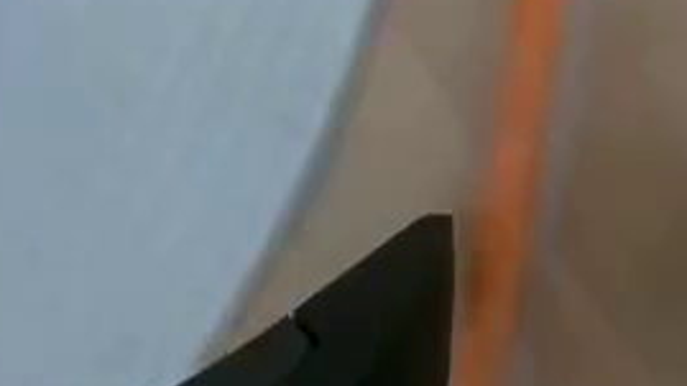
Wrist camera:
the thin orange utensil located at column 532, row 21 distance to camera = 11.6 centimeters
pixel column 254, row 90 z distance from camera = 12.7 centimeters
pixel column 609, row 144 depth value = 11.5 centimeters
